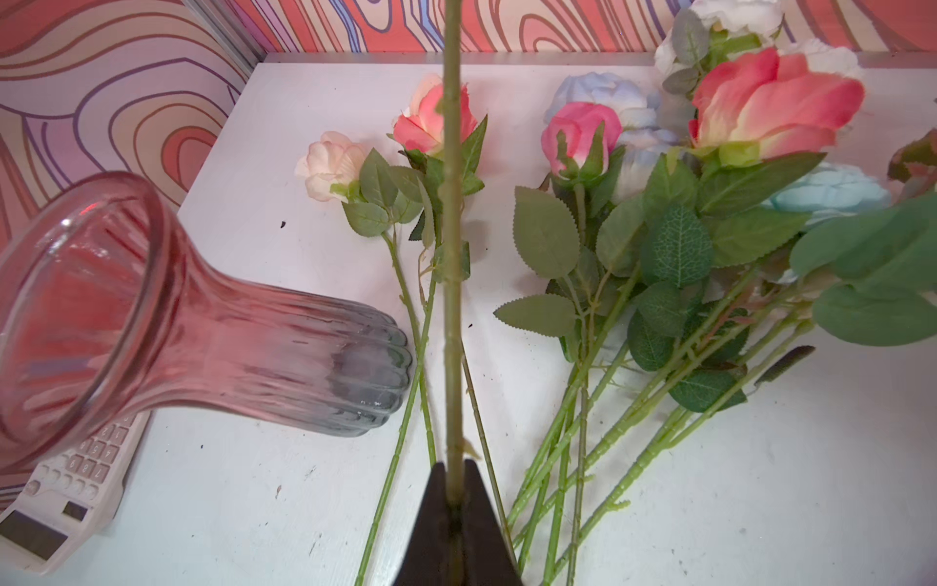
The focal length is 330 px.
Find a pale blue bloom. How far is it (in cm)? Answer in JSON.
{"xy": [834, 192], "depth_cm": 16.5}
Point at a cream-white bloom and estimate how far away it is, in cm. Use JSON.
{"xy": [333, 161], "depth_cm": 33.2}
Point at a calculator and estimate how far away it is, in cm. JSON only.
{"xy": [63, 507], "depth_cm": 32.8}
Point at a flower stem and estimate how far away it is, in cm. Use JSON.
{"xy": [417, 340], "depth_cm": 30.1}
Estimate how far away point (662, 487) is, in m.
0.222
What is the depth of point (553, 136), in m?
0.258
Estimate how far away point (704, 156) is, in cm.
20.9
